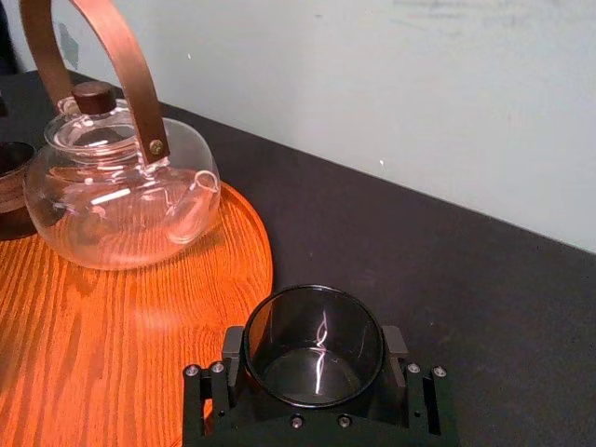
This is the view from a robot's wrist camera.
What's the distance to pixel (441, 290) from the camera position? Measure in inches. Just the number. -> 10.7
Compare the depth of pixel (175, 265) and pixel (443, 134); which is closer to the camera? -> pixel (175, 265)
Quick check: how far is pixel (443, 134) from pixel (136, 33)? Measure in inches. Just the number. -> 18.0
Hey, which is nearer the camera, pixel (372, 125) or pixel (198, 291)? -> pixel (198, 291)
